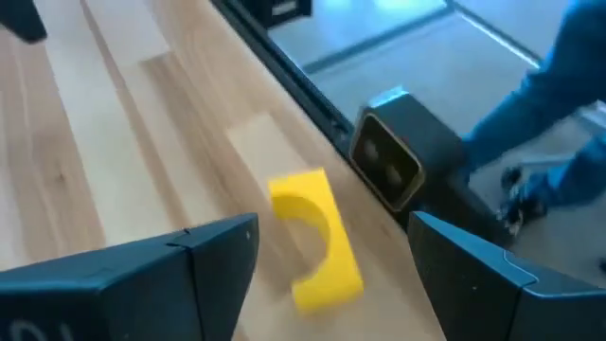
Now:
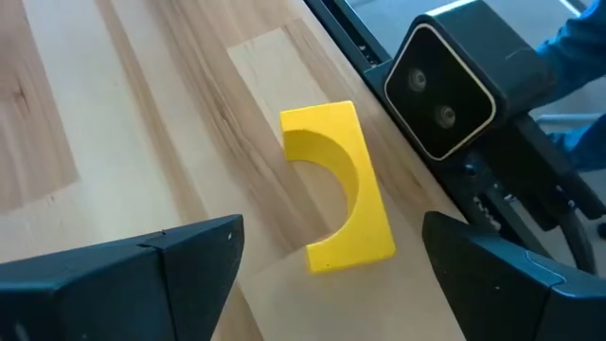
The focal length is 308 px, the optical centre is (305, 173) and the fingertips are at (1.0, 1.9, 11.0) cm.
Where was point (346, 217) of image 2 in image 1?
[323, 260]
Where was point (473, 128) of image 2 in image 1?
[414, 186]
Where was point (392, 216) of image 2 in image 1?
[359, 257]
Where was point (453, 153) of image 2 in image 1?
[405, 206]
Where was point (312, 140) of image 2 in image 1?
[295, 201]
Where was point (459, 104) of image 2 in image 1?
[401, 168]
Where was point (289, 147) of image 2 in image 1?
[276, 207]
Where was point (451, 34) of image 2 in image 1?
[387, 121]
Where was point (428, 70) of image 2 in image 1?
[377, 143]
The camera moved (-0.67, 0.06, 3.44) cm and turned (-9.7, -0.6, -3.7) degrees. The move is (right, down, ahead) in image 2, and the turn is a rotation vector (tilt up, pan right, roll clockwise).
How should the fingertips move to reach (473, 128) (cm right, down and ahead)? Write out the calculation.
Same point in image 1: (414, 186)
Lens distortion: small
With the camera's turn undone = (414, 186) rotated by (9.7, 0.6, 3.7) degrees = (419, 141)
Shift in x = 419 - 473 = -54 px
Pixels from centre = 419 - 305 = 114 px
Depth = (focal length * move right - pixels from centre * move ahead) / shift = (308 * (-0.67) - 114 * 3.44) / (-54) = (-206.36 - 392.16) / (-54) = -598.52 / (-54) = 11.1 cm
Right of the camera = (x - centre x) * depth / focal length = (473 - 305) * 11.1 / 308 = 6.1 cm
Down from the camera = (y - centre y) * depth / focal length = (128 - 173) * 11.1 / 308 = -1.6 cm
Offset = (right, down, depth) - fingertips = (6.1, -1.6, 11.1) - (1.0, 1.9, 11.0) = (5.1, -3.5, 0.1) cm
Between the fingers? no
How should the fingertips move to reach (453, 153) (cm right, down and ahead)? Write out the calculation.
Same point in image 1: (405, 206)
Lens distortion: small
With the camera's turn undone = (405, 206) rotated by (9.7, 0.6, 3.7) degrees = (407, 160)
Shift in x = 407 - 453 = -46 px
Pixels from centre = 407 - 305 = 102 px
Depth = (focal length * move right - pixels from centre * move ahead) / shift = (308 * (-0.67) - 102 * 3.44) / (-46) = (-206.36 - 350.88) / (-46) = -557.24 / (-46) = 12.1 cm
Right of the camera = (x - centre x) * depth / focal length = (453 - 305) * 12.1 / 308 = 5.8 cm
Down from the camera = (y - centre y) * depth / focal length = (153 - 173) * 12.1 / 308 = -0.8 cm
Offset = (right, down, depth) - fingertips = (5.8, -0.8, 12.1) - (1.0, 1.9, 11.0) = (4.8, -2.7, 1.1) cm
Between the fingers? no
